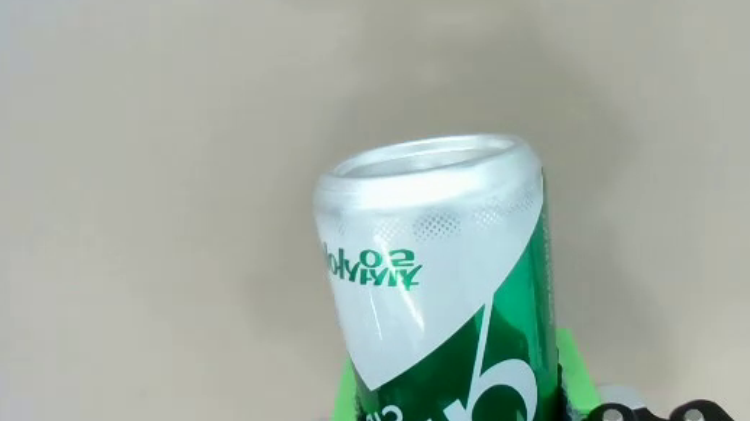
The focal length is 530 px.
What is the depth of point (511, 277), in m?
0.10
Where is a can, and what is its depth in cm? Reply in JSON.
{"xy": [435, 233], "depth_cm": 9.6}
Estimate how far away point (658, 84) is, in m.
0.18
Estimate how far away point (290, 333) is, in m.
0.21
